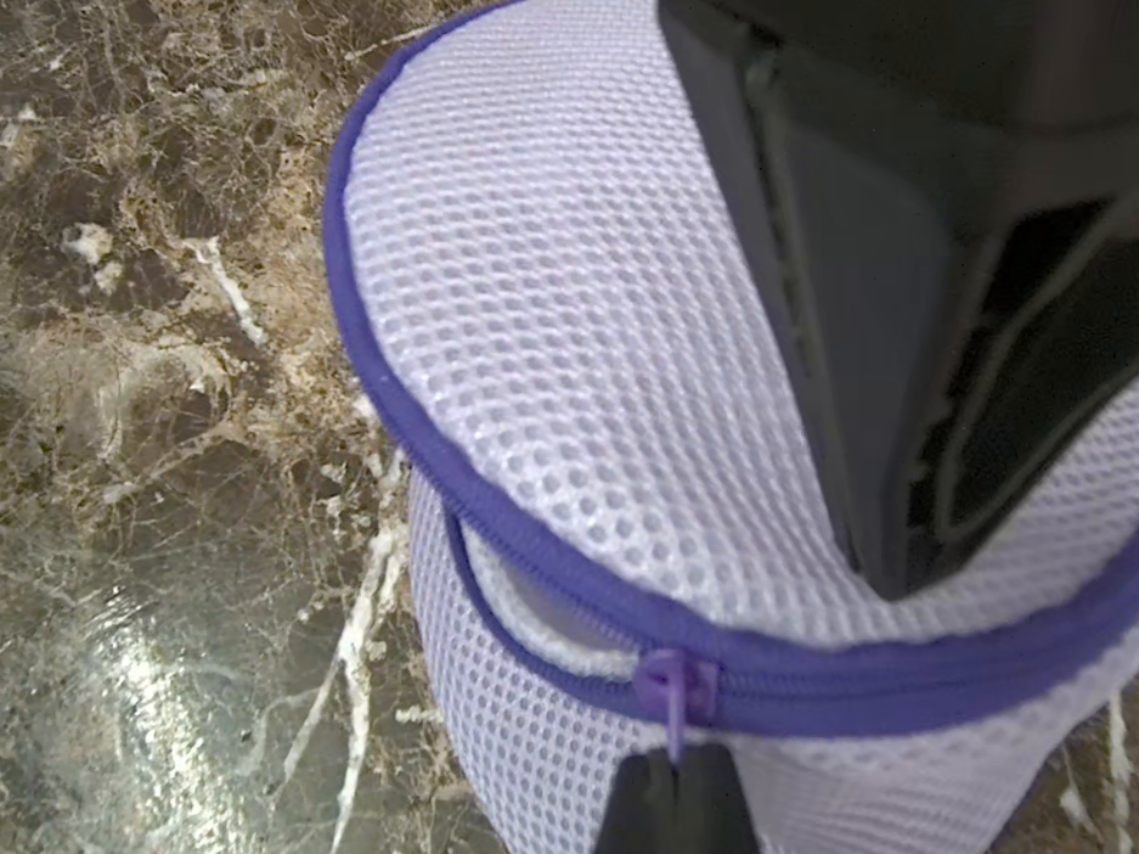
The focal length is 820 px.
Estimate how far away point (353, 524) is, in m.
0.246
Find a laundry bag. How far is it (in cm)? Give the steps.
Pixel: (556, 330)
Opposite edges: (327, 259), (1051, 749)
Size in pixels = √((1051 - 327)² + (749 - 259)²) = 874 px
Actual size ≈ 12.6 cm
Depth = focal length × actual size / size in pixels = 820 × 12.6 / 874 = 11.8 cm
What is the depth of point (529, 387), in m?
0.115
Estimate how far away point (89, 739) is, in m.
0.218
